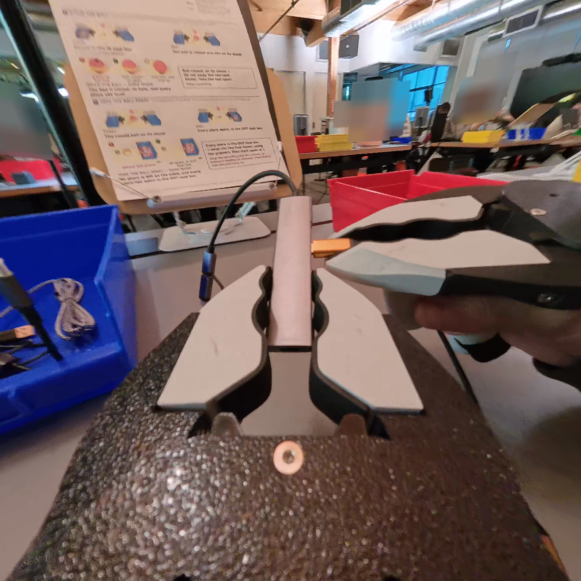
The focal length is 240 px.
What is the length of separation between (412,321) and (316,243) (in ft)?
0.23

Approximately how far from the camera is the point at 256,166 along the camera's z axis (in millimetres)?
438

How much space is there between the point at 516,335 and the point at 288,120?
1.649ft

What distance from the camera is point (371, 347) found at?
7.9 cm

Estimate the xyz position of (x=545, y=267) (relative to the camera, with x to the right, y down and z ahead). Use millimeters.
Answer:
(104, -9, 100)

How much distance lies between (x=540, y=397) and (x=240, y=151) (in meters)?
0.49

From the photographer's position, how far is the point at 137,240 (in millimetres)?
536

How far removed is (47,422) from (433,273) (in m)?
0.28

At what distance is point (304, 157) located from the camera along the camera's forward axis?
1.69 m

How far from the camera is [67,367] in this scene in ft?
0.55

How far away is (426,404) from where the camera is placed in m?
0.06

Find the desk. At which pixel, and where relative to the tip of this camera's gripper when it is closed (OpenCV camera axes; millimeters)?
[169,292], offset (-170, 13, 201)

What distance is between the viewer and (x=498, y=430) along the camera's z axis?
167 millimetres

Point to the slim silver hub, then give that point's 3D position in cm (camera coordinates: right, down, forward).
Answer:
(291, 267), at (0.1, -1.2, 12.8)

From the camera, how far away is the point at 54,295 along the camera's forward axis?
0.34 metres

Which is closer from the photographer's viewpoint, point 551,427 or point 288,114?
point 551,427

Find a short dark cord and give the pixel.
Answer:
(232, 204)

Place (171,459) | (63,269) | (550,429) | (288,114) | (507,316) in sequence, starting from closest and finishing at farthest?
(171,459)
(507,316)
(550,429)
(63,269)
(288,114)

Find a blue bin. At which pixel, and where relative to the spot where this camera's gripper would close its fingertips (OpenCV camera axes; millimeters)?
[63, 251], offset (-331, -46, 213)

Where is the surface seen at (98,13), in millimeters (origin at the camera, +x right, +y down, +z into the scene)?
(-284, -408, 360)

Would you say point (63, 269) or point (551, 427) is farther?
point (63, 269)
